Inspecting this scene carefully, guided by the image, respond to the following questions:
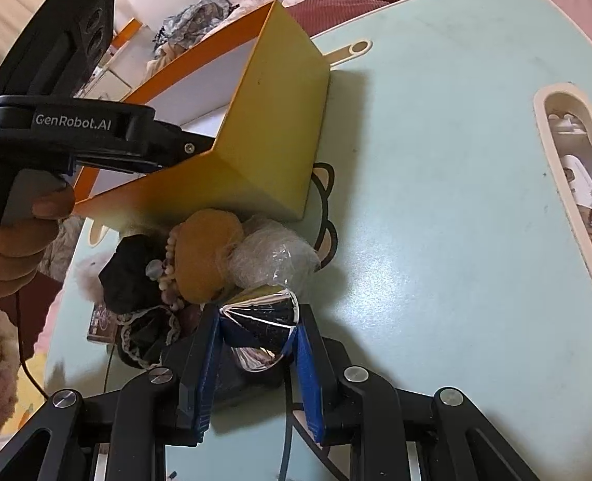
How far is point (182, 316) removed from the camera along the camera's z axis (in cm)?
17.1

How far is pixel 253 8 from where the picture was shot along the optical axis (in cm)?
71.5

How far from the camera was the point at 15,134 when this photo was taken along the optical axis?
83mm

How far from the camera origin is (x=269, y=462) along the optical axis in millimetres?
115

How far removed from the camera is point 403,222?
0.140 meters

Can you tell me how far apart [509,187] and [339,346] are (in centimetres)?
9.9

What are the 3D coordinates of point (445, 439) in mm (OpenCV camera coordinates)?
(35, 44, 56)

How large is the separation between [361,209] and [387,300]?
49 millimetres

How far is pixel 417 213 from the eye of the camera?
13.7 centimetres

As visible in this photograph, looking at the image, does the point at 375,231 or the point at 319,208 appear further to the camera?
the point at 319,208

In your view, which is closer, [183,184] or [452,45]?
[183,184]

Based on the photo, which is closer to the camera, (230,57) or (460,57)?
(460,57)

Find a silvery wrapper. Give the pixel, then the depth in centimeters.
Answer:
(259,327), 11.1 centimeters

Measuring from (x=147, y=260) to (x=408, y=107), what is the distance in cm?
18.3

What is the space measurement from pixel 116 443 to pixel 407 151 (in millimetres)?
168

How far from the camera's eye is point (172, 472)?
0.436 ft

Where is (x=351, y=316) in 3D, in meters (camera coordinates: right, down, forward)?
(0.024, 0.032, 0.133)

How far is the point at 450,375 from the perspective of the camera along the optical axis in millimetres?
99
